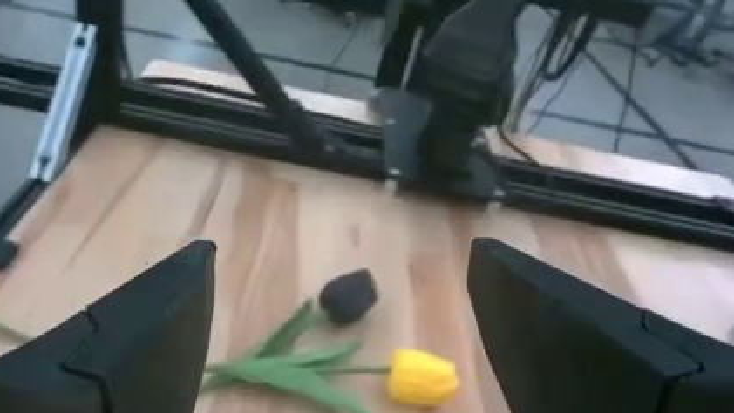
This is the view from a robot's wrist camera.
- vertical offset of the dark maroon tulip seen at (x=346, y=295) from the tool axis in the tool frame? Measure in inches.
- Down by 7 in
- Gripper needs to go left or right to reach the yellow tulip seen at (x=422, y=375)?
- Right
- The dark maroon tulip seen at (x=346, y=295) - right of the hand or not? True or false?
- True
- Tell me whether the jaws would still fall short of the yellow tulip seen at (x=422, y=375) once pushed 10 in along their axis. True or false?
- False
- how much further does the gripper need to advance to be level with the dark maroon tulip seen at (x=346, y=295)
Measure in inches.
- 10 in
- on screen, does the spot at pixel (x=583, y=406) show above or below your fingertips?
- Below
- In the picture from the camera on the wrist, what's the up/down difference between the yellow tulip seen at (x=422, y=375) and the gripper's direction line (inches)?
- Down by 8 in
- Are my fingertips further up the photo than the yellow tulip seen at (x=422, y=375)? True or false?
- True
